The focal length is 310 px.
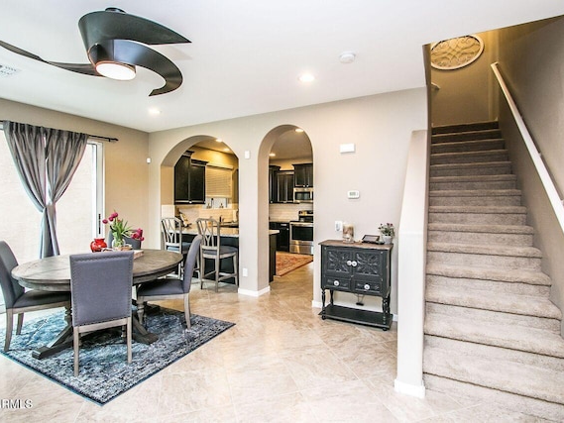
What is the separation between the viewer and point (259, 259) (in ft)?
14.9

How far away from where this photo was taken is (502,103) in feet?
14.0

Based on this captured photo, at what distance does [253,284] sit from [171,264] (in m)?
1.72

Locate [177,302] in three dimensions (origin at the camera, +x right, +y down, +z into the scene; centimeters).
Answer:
(-141, 123, 419)

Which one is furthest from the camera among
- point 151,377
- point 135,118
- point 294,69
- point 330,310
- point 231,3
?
point 135,118

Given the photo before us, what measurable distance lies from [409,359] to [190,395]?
5.16 feet

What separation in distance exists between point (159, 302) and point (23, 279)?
190cm

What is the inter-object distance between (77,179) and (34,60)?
2.24m

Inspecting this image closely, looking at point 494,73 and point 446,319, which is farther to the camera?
point 494,73

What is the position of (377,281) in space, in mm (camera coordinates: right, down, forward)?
(986, 730, 3227)

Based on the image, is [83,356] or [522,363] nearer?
[522,363]

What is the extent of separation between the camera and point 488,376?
6.96ft

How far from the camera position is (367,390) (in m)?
2.25

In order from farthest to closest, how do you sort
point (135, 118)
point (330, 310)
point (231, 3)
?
point (135, 118) → point (330, 310) → point (231, 3)

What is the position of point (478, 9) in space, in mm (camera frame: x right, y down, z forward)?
(1269, -1307, 2019)

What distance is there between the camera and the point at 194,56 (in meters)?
2.66

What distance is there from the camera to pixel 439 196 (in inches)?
144

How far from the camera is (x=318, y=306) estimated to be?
399 cm

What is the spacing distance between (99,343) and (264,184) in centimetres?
281

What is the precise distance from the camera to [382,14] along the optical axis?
81.4 inches

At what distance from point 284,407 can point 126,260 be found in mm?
1602

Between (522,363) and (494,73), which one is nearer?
(522,363)

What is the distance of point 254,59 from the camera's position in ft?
8.95
